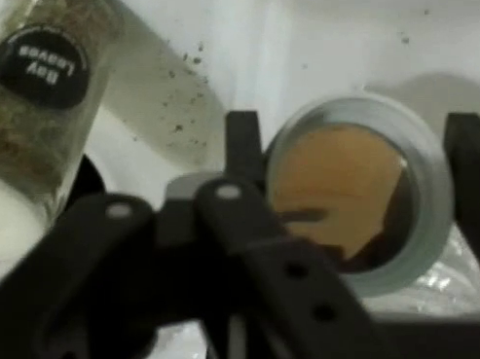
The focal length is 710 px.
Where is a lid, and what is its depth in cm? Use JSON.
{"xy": [366, 197], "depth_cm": 17.0}
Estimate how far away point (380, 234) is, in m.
0.168
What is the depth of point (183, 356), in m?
0.403
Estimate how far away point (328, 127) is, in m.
0.176
